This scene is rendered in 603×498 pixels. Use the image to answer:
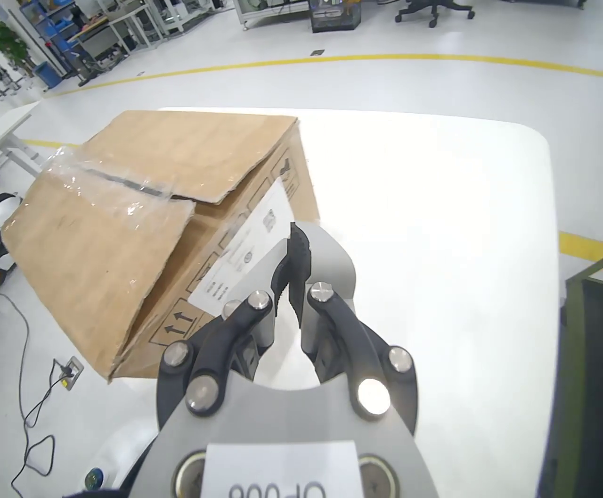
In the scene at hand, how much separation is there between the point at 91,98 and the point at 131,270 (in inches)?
175.34

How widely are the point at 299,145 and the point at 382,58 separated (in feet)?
7.137

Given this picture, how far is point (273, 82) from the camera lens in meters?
1.931

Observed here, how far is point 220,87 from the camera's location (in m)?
2.119

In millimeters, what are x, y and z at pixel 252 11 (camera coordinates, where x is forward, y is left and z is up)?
(2708, 547, 2884)

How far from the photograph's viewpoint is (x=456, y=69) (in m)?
1.488

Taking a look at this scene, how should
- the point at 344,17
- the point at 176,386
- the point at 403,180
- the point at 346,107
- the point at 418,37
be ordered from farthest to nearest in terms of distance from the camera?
the point at 344,17 → the point at 418,37 → the point at 346,107 → the point at 403,180 → the point at 176,386

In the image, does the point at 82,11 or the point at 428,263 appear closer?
the point at 428,263

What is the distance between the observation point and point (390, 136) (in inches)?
15.59

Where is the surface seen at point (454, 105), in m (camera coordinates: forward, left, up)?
(1.305, -0.969, 0.807)

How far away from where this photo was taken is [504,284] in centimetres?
23.6

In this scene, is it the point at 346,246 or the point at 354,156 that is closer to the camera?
the point at 346,246

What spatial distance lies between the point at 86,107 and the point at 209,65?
1.875m

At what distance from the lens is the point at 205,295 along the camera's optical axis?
0.571ft

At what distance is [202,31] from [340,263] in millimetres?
4825

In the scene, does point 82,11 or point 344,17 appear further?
point 82,11

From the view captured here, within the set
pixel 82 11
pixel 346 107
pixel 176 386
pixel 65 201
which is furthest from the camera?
pixel 82 11

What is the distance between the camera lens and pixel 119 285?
0.149 metres

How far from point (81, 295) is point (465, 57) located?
241.9cm

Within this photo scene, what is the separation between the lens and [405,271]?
0.887 feet

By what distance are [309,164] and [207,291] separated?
0.305m

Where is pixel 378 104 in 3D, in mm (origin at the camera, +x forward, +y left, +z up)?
(1463, -548, 885)

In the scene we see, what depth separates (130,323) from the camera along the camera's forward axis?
13.3cm
